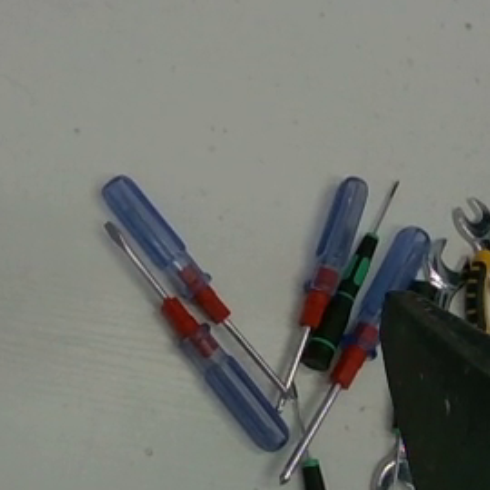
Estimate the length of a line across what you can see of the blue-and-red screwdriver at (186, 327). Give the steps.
Real size ≈ 15.8 cm
Endpoints: (105, 226), (281, 446)
Size in pixels = √((281 - 105)² + (446 - 226)²) = 282 px
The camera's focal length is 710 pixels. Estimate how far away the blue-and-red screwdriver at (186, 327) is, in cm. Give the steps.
Depth = focal length × real size / size in pixels = 710 × 15.8 / 282 = 39.8 cm
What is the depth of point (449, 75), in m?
0.520
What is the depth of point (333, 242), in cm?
43.8
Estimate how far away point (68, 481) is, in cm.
36.7
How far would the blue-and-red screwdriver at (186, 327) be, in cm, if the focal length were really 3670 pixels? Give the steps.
Depth = focal length × real size / size in pixels = 3670 × 15.8 / 282 = 205.6 cm
